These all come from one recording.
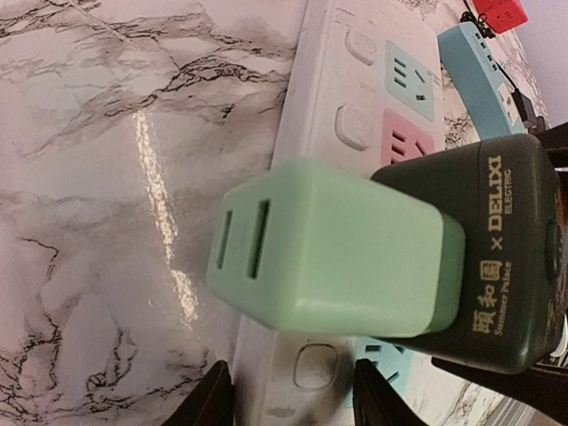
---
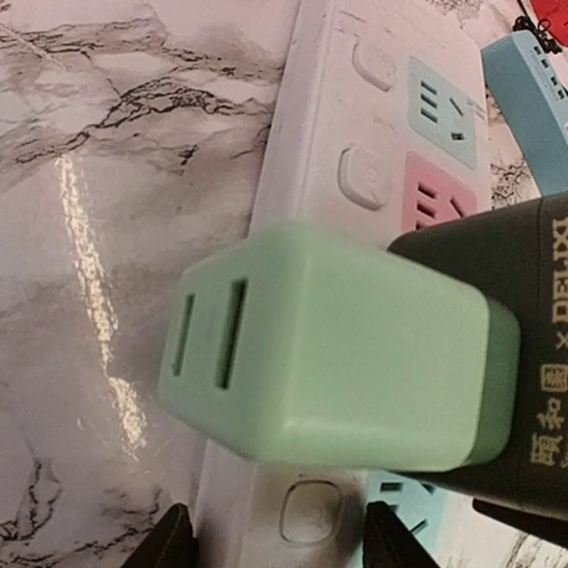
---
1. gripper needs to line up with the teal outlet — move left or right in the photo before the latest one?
right
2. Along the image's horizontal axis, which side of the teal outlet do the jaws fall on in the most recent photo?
left
